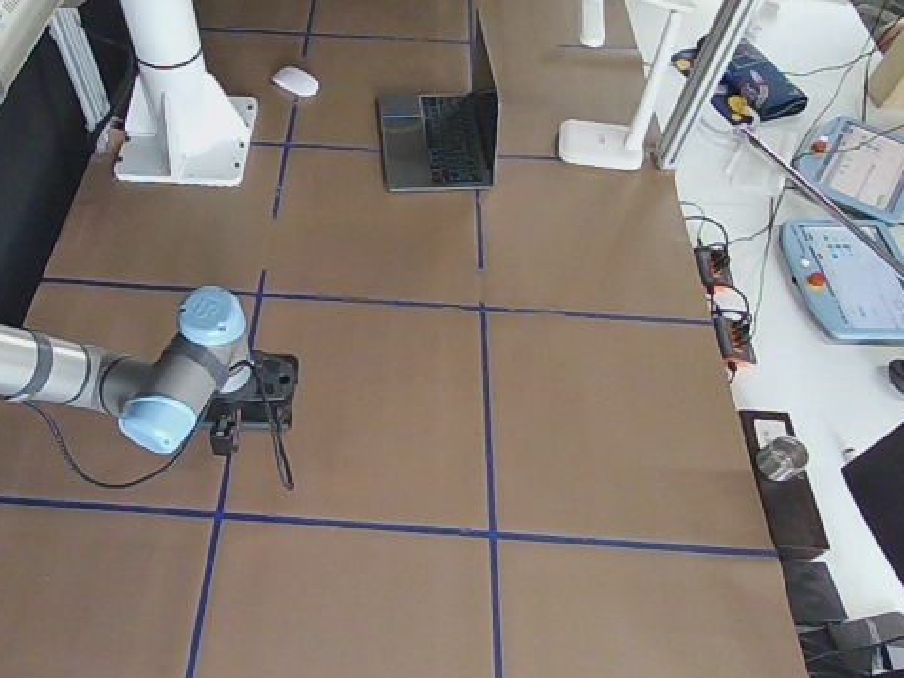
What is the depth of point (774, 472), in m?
1.083
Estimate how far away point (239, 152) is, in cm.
145.0
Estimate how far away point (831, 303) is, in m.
1.339
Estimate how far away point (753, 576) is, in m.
0.975
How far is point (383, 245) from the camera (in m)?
1.327
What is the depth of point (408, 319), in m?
1.227
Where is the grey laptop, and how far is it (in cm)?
(450, 139), 149.3 cm
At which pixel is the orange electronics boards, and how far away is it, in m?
(734, 330), 1.288 m
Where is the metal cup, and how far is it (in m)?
(785, 457), 1.092 m
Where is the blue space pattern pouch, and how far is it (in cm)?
(751, 88), 171.9 cm
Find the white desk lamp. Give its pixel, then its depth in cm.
(580, 144), 145.3 cm
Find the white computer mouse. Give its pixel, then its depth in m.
(300, 82), 1.570 m
